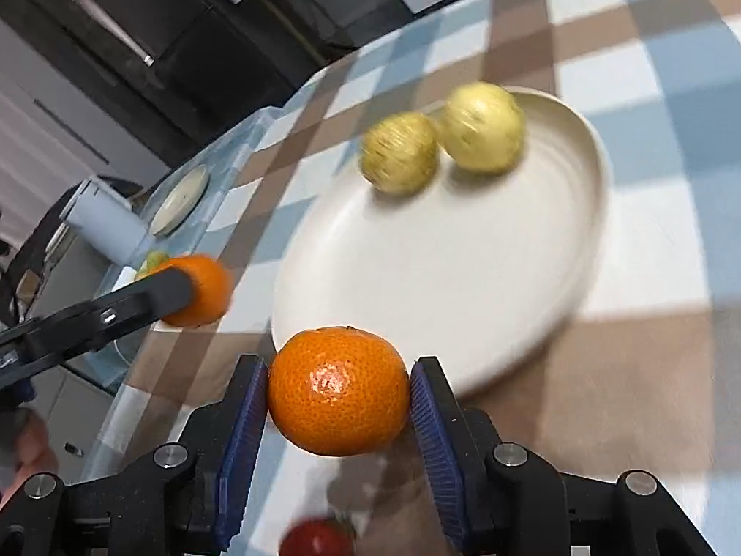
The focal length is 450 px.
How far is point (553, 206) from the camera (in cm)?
19.8
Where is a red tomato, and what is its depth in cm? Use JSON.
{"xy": [318, 546], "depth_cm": 14.9}
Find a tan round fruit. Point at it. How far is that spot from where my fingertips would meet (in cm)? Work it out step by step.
Where the fingertips would meet: pixel (341, 384), depth ~ 12.9 cm
Tan round fruit: pixel (399, 149), depth ~ 25.2 cm
Ahead = object depth - fingertip depth = 25.2 - 12.9 = 12.3 cm
Right of the fingertips ~ 3.5 cm
Down from the fingertips ~ -10.1 cm
Total distance = sqrt(ahead**2 + right**2 + down**2) = sqrt(12.3**2 + 3.5**2 + (-10.1)**2) = 16.3 cm
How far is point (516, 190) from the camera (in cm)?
22.1
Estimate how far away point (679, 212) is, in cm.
15.1
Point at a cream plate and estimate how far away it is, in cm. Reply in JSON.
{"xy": [464, 271], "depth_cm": 21.6}
